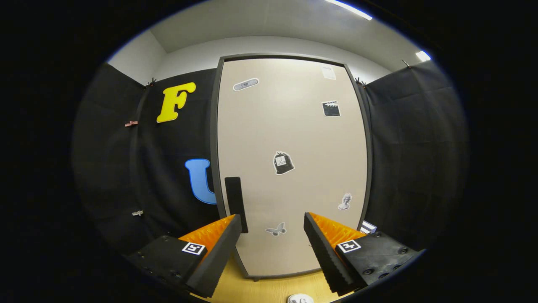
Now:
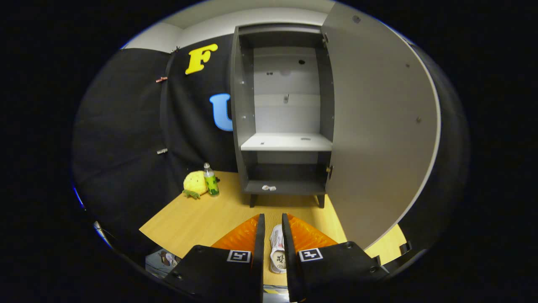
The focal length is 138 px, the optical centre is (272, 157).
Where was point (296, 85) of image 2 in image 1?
hidden
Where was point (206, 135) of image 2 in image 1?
[183, 203]
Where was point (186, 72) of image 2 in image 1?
[158, 120]
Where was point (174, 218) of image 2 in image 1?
out of view
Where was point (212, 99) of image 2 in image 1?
[188, 164]
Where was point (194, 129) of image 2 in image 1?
[169, 195]
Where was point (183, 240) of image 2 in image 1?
out of view
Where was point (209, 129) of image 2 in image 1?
[186, 197]
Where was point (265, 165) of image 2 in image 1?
hidden
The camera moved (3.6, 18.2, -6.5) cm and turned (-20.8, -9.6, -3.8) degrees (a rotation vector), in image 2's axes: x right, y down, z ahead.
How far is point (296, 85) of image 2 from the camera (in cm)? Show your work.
Match in image 1: hidden, so can't triangulate
Depth by eye ≈ 60.3 cm
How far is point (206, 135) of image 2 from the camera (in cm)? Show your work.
Match in image 1: (183, 203)
Lens distortion: too large to triangulate
Depth by eye ≈ 83.5 cm
